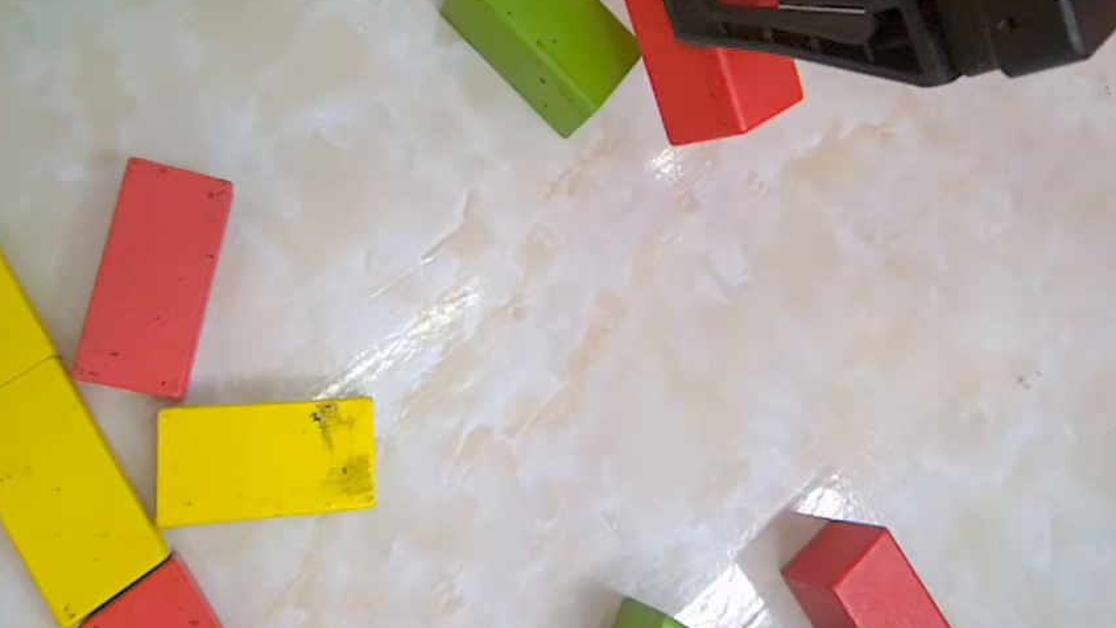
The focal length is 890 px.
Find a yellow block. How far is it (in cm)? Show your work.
Location: (265, 461)
Edge pixels: (157, 468), (373, 457)
Size in the image = √((373 - 157)² + (468 - 457)²) = 216 px
True size ≈ 5.9 cm
Depth = focal length · true size / size in the image = 890 · 5.9 / 216 = 24.3 cm
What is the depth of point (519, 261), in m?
0.29
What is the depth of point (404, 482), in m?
0.27
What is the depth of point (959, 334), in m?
0.34
